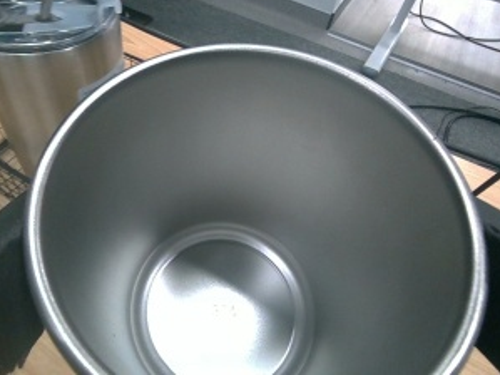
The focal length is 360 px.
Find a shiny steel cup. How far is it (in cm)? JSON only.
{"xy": [255, 240], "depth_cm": 11.4}
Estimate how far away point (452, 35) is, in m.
1.684
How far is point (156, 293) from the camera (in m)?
0.103
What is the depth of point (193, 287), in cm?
10.6
